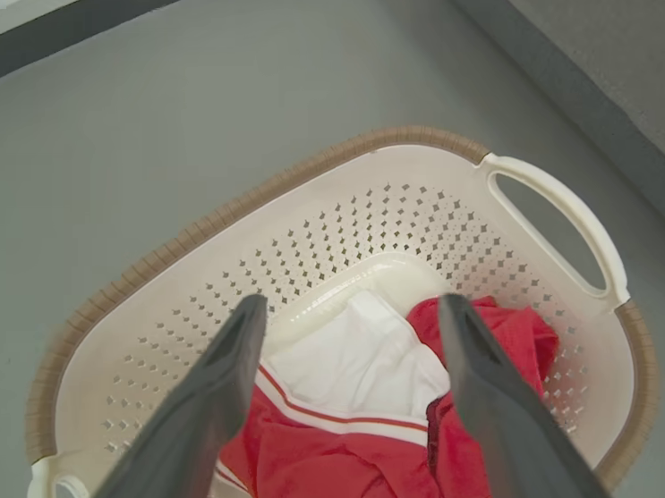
What distance separates point <246, 258> from the camera? Tell me briefly.
In camera coordinates, point <246, 258> has a depth of 292 mm.
Using depth, how far is point <533, 257> from point <268, 252>? Tell me briefly.
Point <533, 257> and point <268, 252> sit about 174 mm from each other.
What is the Euclidean distance between point <621, 429> and point <148, 345>? Tell me briefly.
The straight-line distance between point <621, 429> and point <148, 345> is 275 mm.
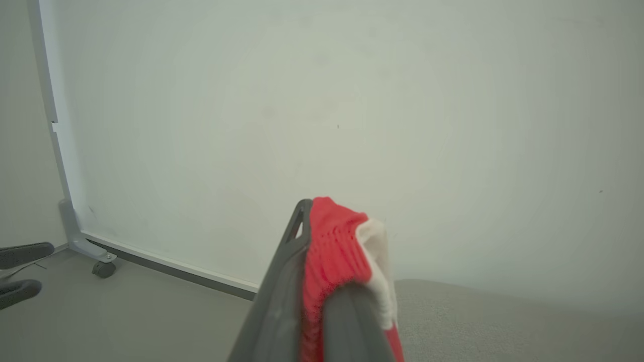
What distance separates point <572, 139> from the camera? Tell me briefly.
In camera coordinates, point <572, 139> has a depth of 437 mm.
Using depth, how far is point <226, 137> from point <58, 224>? Tell me briefly.
Point <226, 137> and point <58, 224> sit about 694 mm from each other.
What is the Euclidean distance between point <86, 126> and point <431, 244>? Tell me briefly.
The straight-line distance between point <86, 126> and point <431, 244> is 1075 mm.
